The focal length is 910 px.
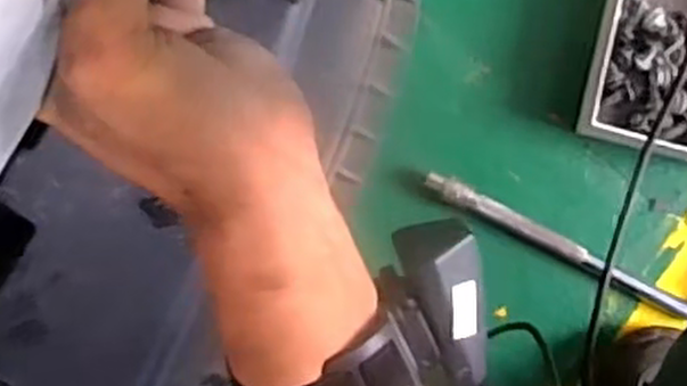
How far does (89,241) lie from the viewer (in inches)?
19.89

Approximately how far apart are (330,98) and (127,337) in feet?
0.569

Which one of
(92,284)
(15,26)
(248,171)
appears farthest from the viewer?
(92,284)

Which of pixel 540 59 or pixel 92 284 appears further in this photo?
pixel 540 59

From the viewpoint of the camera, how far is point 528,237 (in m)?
0.730

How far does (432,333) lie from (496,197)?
1.343ft

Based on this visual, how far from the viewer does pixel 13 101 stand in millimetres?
295

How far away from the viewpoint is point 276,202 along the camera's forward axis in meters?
0.311

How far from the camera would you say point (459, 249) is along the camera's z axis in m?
0.360

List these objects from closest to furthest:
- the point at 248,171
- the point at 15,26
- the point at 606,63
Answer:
the point at 15,26 → the point at 248,171 → the point at 606,63

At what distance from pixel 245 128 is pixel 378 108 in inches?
9.04

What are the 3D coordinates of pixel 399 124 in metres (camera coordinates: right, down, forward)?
(0.047, -0.055, 0.746)

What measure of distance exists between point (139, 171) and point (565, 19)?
545mm

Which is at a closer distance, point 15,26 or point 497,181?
point 15,26

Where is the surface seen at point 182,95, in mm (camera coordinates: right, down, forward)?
(-47, -29, 284)

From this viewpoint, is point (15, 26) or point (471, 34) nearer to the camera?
point (15, 26)

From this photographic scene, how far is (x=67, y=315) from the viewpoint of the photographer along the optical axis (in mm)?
508

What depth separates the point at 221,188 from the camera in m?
0.299

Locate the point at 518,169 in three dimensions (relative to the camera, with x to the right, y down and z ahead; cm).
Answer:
(14.7, -2.0, 75.4)

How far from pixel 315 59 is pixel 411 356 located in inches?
8.02

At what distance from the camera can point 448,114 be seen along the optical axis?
2.467 ft

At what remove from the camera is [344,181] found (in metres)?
0.520

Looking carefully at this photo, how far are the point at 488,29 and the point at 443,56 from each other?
0.148 ft
